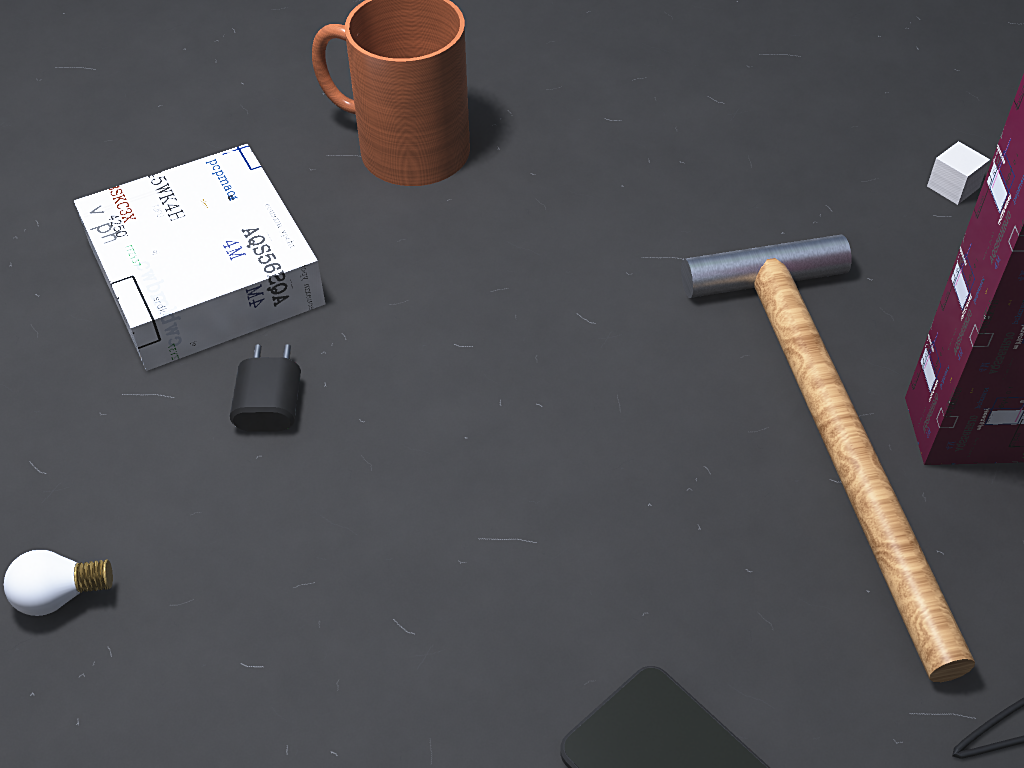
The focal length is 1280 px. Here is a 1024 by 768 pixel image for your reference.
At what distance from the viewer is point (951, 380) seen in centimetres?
72.1

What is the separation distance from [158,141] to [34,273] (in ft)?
0.496

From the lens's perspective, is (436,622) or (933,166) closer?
(436,622)

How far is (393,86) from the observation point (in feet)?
2.838

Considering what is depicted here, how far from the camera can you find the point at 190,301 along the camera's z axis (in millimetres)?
804

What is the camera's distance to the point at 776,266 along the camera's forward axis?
843 mm

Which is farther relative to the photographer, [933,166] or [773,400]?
[933,166]

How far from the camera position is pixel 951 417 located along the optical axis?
735mm

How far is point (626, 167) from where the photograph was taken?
945mm

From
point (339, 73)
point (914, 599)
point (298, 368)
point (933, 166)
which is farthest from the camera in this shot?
point (339, 73)

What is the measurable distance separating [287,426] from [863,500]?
0.346m

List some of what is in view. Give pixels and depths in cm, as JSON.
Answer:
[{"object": "cube", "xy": [958, 172], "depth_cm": 90.0}, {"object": "charger", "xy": [265, 392], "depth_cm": 78.2}]

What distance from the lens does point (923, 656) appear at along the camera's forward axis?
2.217 ft

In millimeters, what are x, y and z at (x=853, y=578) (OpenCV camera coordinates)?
(193, 110, 723)

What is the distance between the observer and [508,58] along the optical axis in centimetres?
102.9

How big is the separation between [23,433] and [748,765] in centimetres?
47.6

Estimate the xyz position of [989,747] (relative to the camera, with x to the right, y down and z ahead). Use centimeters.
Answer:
(24.5, 18.6, 65.5)

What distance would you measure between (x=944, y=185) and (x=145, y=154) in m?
0.587
